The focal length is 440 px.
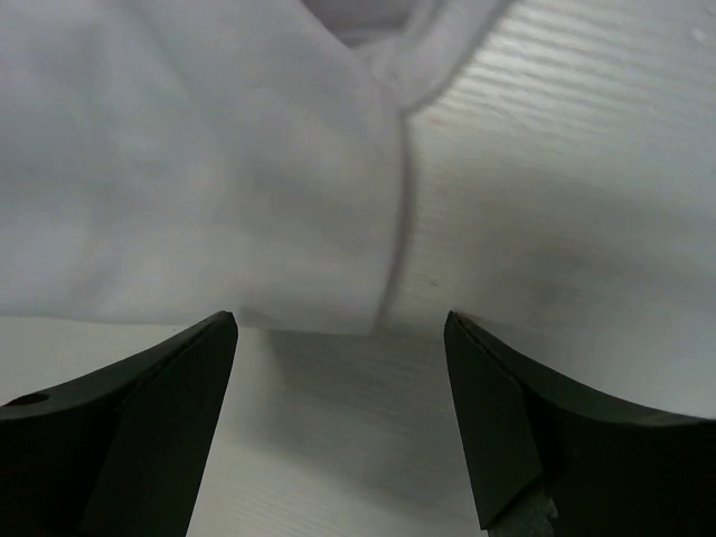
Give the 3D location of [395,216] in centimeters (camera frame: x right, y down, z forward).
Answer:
(1.2, -1.9, 14.5)

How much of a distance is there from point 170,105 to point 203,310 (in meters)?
0.077

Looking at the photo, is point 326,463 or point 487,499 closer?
point 487,499

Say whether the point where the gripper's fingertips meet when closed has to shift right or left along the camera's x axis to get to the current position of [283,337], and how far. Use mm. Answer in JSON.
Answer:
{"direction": "left", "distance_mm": 23}

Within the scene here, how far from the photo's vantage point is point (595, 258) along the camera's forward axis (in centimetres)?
13.3

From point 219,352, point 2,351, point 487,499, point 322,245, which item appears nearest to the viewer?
point 487,499

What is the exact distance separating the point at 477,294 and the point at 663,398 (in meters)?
0.068

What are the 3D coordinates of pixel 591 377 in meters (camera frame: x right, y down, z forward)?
(0.076, 0.034, 0.143)

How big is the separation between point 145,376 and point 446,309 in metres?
0.095

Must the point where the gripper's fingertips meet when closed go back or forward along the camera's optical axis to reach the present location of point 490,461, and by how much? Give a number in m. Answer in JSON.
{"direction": "back", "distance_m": 0.048}

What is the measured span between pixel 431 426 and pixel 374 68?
0.126 meters

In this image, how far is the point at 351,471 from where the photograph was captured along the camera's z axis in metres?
0.179

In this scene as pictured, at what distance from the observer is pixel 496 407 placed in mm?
97

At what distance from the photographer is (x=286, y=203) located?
0.154m

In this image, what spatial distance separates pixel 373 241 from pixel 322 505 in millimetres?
119

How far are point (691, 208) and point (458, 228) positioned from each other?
0.065m

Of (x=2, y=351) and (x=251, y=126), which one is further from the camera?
(x=2, y=351)

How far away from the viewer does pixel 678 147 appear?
0.119 metres

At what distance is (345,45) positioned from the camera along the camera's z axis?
0.439ft

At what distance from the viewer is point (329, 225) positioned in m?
0.152

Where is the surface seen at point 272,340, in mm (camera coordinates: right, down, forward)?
(-34, 26, 171)

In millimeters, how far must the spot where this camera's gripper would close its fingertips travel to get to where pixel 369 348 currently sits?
19

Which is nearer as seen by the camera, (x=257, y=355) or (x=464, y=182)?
(x=464, y=182)

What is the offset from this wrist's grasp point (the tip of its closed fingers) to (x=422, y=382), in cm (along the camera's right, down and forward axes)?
(3.0, 2.2, 1.0)

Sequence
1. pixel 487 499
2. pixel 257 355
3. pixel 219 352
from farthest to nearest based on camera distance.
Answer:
1. pixel 257 355
2. pixel 219 352
3. pixel 487 499

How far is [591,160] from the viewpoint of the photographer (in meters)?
0.126

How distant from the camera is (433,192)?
0.458ft
